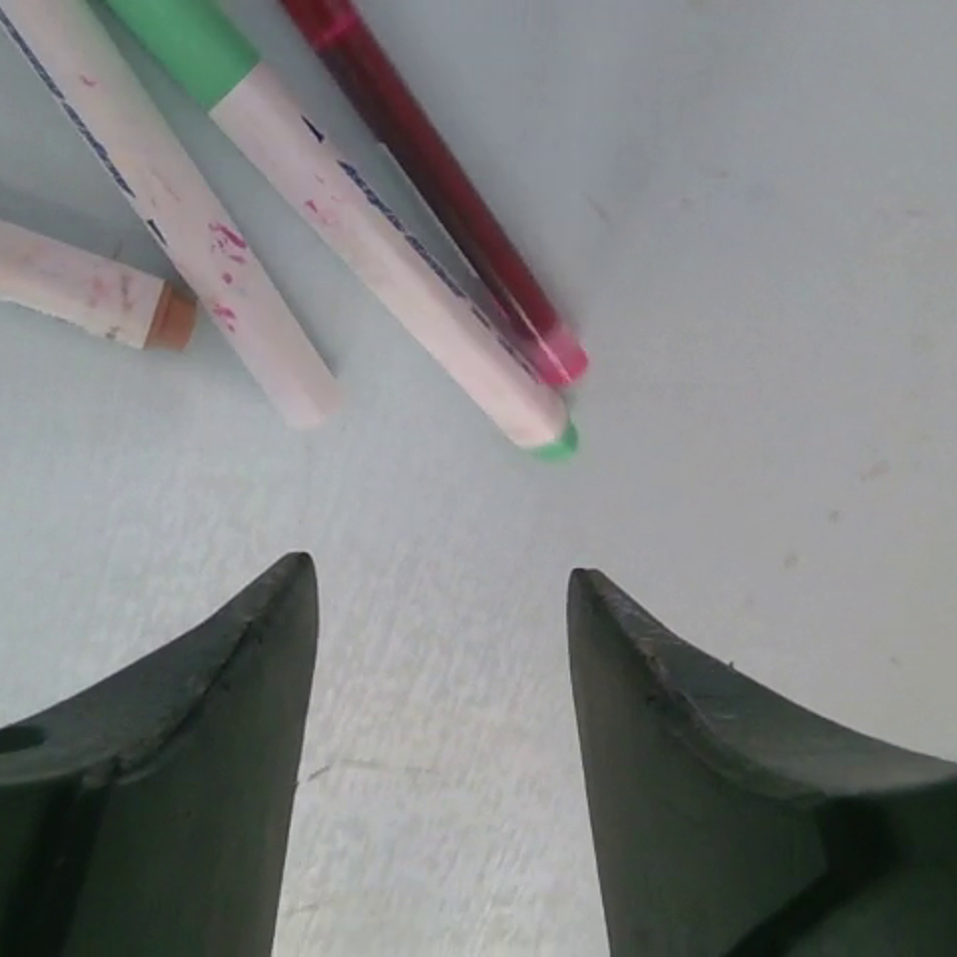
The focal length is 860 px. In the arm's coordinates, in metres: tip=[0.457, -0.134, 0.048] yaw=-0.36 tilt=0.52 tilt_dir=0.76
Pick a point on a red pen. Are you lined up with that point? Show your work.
Red pen: at (557, 367)
Where the gripper would land: (397, 497)
Offset right in the picture ≈ 0.032 m
Offset up in the picture ≈ 0.027 m
Picture right, in the arm's axes = (cos(yaw), sin(yaw)) = (cos(-0.36), sin(-0.36)) = (0.936, -0.352)
Picture up, in the arm's axes = (-sin(yaw), cos(yaw)) = (0.352, 0.936)
Move = offset right × picture right + offset up × picture up = 0.032 × (0.936, -0.352) + 0.027 × (0.352, 0.936) = (0.039, 0.014) m
Target = tip + move = (0.457, -0.134) + (0.039, 0.014) = (0.496, -0.120) m
Distance to move = √(0.039² + 0.014²) = 0.041 m
Lined up (within 0.02 m)? 0.041 ≥ 0.02, so no
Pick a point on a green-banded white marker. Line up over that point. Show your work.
Green-banded white marker: at (397, 278)
Where the gripper would land: (397, 497)
Offset right in the picture ≈ -0.001 m
Offset up in the picture ≈ 0.048 m
Picture right, in the arm's axes = (cos(yaw), sin(yaw)) = (cos(-0.36), sin(-0.36)) = (0.936, -0.352)
Picture up, in the arm's axes = (-sin(yaw), cos(yaw)) = (0.352, 0.936)
Move = offset right × picture right + offset up × picture up = -0.001 × (0.936, -0.352) + 0.048 × (0.352, 0.936) = (0.016, 0.045) m
Target = tip + move = (0.457, -0.134) + (0.016, 0.045) = (0.473, -0.089) m
Distance to move = √(0.016² + 0.045²) = 0.048 m
Lined up already (within 0.02 m)? 0.048 ≥ 0.02, so no
